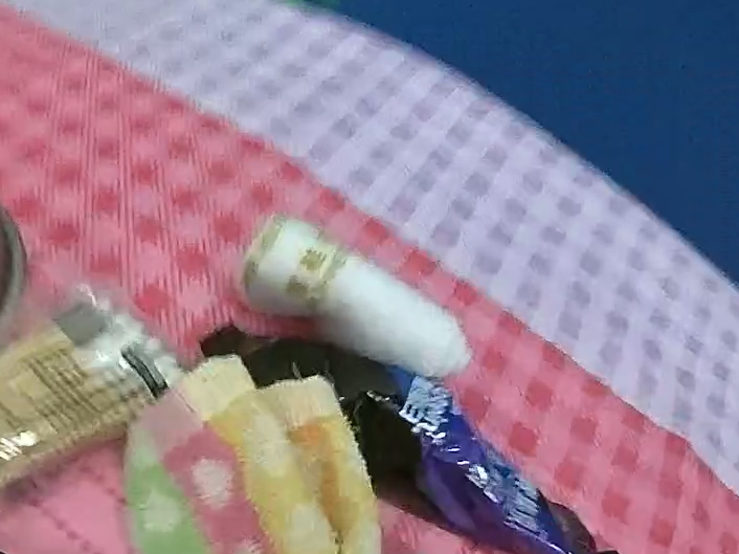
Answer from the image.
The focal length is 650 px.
If the picture loses rows of pixels from its bottom, does the white tube outlast the purple wrapper? Return JSON. -> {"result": "yes"}
If the wrist camera were aimed at the white tube, which way should it pan to aim at the purple wrapper, right or left? Return JSON. -> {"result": "right"}
If the purple wrapper tows the white tube behind it, which way is the pair heading in the image, right or left? Return JSON. -> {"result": "right"}
